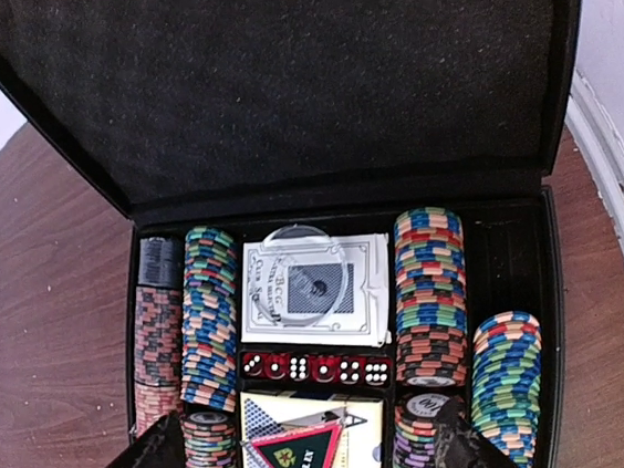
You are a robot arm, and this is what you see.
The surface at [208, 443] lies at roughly 0.209 m from the camera.
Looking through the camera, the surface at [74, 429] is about 0.303 m away.
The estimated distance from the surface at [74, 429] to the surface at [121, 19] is 0.383 m.
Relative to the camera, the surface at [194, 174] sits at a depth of 0.239 m.
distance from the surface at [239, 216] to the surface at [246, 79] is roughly 0.095 m
